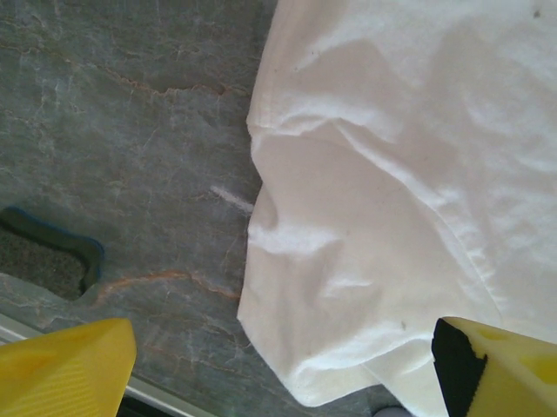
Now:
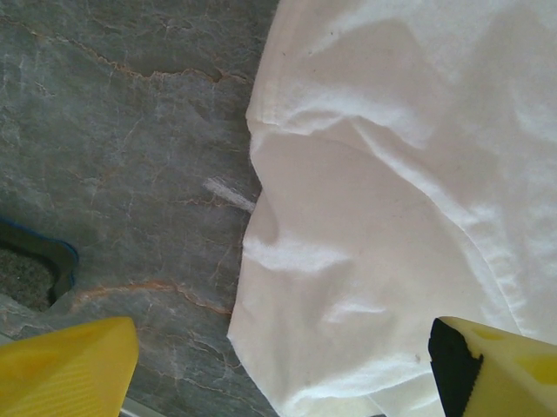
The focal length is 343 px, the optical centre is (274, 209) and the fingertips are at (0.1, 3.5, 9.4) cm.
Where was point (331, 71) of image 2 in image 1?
[314, 83]
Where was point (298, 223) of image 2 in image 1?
[294, 210]
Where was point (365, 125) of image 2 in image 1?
[346, 125]
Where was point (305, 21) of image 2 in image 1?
[291, 44]
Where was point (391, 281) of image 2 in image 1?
[376, 257]
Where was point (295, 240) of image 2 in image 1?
[292, 225]
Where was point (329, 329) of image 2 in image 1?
[326, 303]
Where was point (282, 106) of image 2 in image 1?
[275, 112]
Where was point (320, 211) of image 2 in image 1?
[312, 199]
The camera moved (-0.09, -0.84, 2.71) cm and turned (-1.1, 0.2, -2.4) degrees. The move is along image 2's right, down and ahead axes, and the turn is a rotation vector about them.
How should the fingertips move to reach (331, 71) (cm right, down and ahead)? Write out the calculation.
Match in image 1: (314, 83)
Lens distortion: small
Without the rotation = (314, 83) rotated by (1.1, -0.2, 2.4) degrees = (318, 77)
Disparity in x = 318 − 331 = -13 px
Pixels from centre = 318 − 274 = 44 px
Depth = (focal length × move right − pixels from centre × move ahead) ÷ disparity = (343 × (-0.09) − 44 × 2.71) ÷ (-13) = (-30.87 − 119.24) ÷ (-13) = -150.11 ÷ (-13) = 11.5 cm
Right of the camera = (x − centre x) × depth ÷ focal length = (331 − 274) × 11.5 ÷ 343 = 1.9 cm
Down from the camera = (y − centre y) × depth ÷ focal length = (71 − 209) × 11.5 ÷ 343 = -4.6 cm
From the fingertips = (right, down, depth) − fingertips = (1.9, -4.6, 11.5) − (0.1, 3.5, 9.4) = (1.8, -8.1, 2.1) cm
If I closed now, would that point be between the fingertips? no
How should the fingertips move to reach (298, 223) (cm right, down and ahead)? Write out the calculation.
Match in image 1: (294, 210)
Lens distortion: small
Without the rotation = (294, 210) rotated by (1.1, -0.2, 2.4) degrees = (293, 204)
Disparity in y = 204 − 223 = -19 px
Pixels from centre = 204 − 209 = -5 px
Depth = (focal length × move down − pixels from centre × move ahead) ÷ disparity = (343 × (-0.84) − (-5) × 2.71) ÷ (-19) = (-288.12 − (-13.55)) ÷ (-19) = -274.57 ÷ (-19) = 14.5 cm
Right of the camera = (x − centre x) × depth ÷ focal length = (298 − 274) × 14.5 ÷ 343 = 1.0 cm
Down from the camera = (y − centre y) × depth ÷ focal length = (223 − 209) × 14.5 ÷ 343 = 0.6 cm
From the fingertips = (right, down, depth) − fingertips = (1.0, 0.6, 14.5) − (0.1, 3.5, 9.4) = (0.9, -2.9, 5.1) cm
If I closed now, would that point be between the fingertips? no
